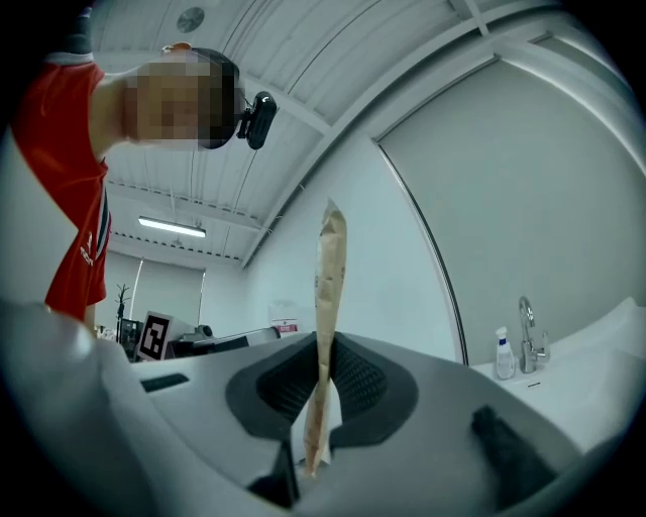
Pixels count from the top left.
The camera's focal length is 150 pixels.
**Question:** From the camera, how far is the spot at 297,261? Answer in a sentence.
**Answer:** The picture puts the spot at 297,261 at a depth of 1.57 m.

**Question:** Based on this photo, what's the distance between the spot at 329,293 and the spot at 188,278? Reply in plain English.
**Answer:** Straight-line distance, the spot at 329,293 to the spot at 188,278: 4.34 m.

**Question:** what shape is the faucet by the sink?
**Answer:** It has a tall, curved gooseneck shape.

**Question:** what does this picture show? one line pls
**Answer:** A wide-angle gripper view of a thin tan wrapped item held upright in a white room, with a person in red on the left and a sink on the right.

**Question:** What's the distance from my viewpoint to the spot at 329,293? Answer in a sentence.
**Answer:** The spot at 329,293 lies at roughly 0.09 m from the camera.

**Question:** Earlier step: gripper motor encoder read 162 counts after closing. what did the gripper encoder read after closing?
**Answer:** 162 counts

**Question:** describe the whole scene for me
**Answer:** A fisheye view shows a bright white room with a ribbed ceiling, and a thin tan paper-like item stands upright in front of a grey surface with a dark textured part. A person in a red shirt wearing a head-mounted device is at the upper left. A sink with a faucet and a spray bottle is on the right.

